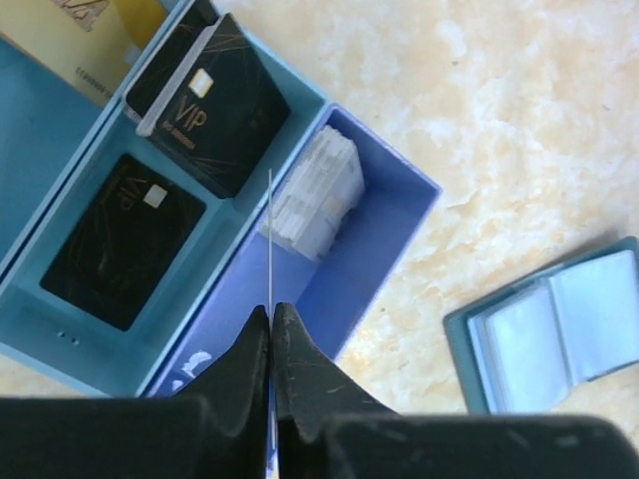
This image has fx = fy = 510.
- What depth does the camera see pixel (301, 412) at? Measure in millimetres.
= 75
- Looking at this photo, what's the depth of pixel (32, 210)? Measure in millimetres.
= 256
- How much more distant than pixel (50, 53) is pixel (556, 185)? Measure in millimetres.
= 178
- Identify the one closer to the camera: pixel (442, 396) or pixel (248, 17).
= pixel (248, 17)
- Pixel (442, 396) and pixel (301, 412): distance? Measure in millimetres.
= 324
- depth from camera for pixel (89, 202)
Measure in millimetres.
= 264
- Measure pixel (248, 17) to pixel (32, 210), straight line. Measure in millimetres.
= 158
